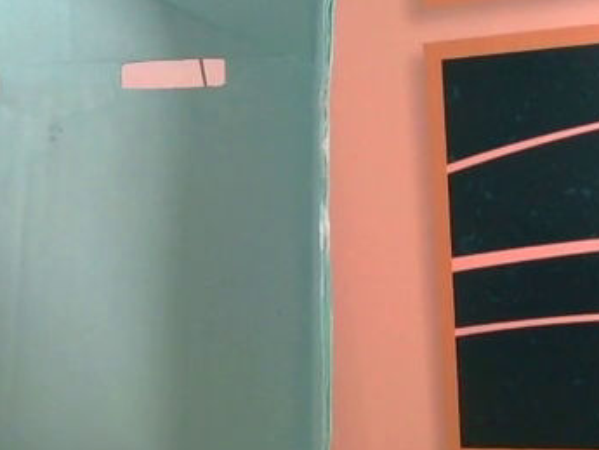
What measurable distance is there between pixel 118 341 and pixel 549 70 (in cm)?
39.7

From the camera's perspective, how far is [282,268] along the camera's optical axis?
0.113 meters

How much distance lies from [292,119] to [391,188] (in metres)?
0.369

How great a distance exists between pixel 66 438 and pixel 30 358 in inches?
0.56

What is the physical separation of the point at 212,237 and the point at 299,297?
1.8 centimetres

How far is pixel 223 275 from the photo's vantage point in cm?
11.3

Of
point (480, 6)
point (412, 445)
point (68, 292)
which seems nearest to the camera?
point (68, 292)

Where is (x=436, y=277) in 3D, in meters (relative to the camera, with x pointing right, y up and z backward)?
(0.101, -0.039, -0.501)

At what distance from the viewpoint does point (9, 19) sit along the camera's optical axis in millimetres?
125

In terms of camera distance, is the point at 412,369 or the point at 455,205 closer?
the point at 455,205

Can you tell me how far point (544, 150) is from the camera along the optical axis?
1.501 ft

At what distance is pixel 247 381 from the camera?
0.355 ft

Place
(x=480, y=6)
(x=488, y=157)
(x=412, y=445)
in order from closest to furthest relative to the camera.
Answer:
(x=480, y=6) < (x=488, y=157) < (x=412, y=445)

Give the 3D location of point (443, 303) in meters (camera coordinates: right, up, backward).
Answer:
(0.107, -0.059, -0.507)

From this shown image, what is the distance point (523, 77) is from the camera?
445mm

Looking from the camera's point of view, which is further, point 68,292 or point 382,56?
point 382,56

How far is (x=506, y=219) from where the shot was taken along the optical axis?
0.478m

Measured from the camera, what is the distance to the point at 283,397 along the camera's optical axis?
107 millimetres

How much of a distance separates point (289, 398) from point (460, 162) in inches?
15.22

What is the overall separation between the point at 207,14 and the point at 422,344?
430 millimetres

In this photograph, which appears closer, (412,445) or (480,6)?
(480,6)

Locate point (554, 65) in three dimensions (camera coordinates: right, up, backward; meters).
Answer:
(0.161, 0.100, -0.439)

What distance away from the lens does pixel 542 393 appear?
516 mm
